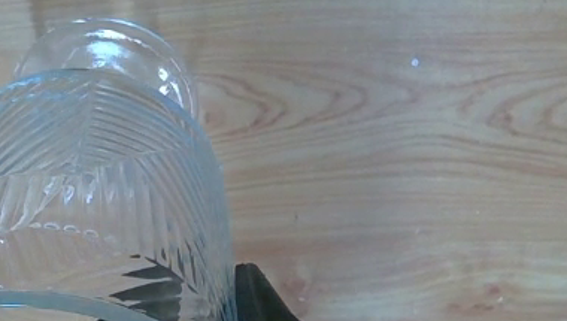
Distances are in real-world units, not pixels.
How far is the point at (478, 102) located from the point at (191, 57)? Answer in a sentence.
The Euclidean distance from the point at (478, 102) to the point at (191, 57) measures 4.1 inches.
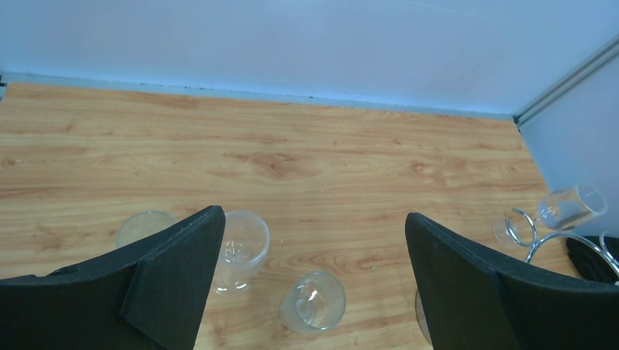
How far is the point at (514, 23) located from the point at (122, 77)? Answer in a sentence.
The Euclidean distance from the point at (514, 23) to the point at (122, 77) measures 29.5 inches.
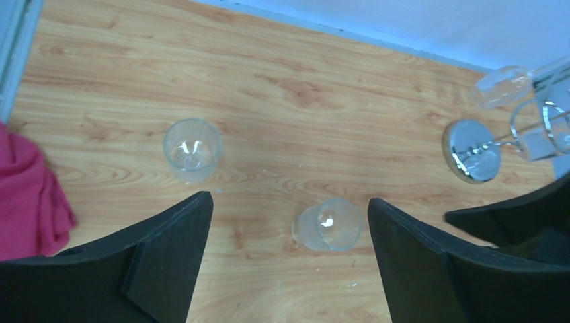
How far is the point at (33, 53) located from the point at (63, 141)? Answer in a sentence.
The Euclidean distance from the point at (33, 53) to the point at (63, 141) measures 5.7 inches.
